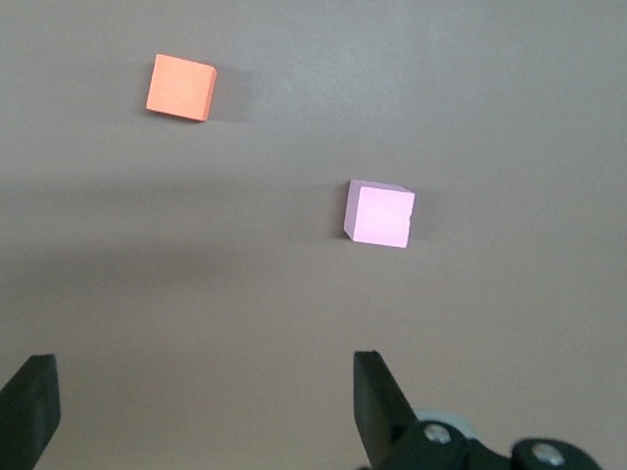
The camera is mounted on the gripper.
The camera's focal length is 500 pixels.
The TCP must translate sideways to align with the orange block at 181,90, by 49 millimeters left.
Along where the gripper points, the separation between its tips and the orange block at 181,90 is 385 millimeters.
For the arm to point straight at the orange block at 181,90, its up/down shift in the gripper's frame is 107 millimeters up.
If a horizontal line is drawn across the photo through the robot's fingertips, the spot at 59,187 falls above it.
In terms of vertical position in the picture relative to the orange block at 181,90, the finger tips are further down.
